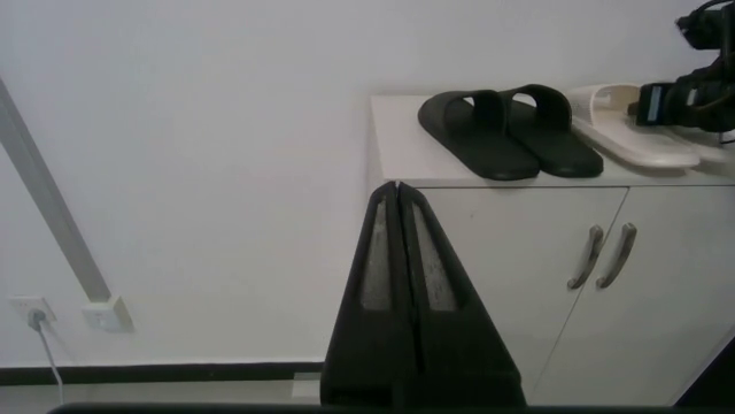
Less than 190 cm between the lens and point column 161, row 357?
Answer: Yes.
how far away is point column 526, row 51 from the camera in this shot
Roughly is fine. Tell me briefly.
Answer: Point column 526, row 51 sits 60 cm from the camera.
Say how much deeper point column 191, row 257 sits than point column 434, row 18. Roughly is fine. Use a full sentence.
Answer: Behind point column 434, row 18, at a greater camera distance, sits point column 191, row 257, by 21 cm.
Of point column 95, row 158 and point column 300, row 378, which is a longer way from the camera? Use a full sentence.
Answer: Of point column 95, row 158 and point column 300, row 378, the one with the larger depth is point column 300, row 378.
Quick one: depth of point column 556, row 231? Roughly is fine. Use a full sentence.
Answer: The estimated depth of point column 556, row 231 from the camera is 42 cm.
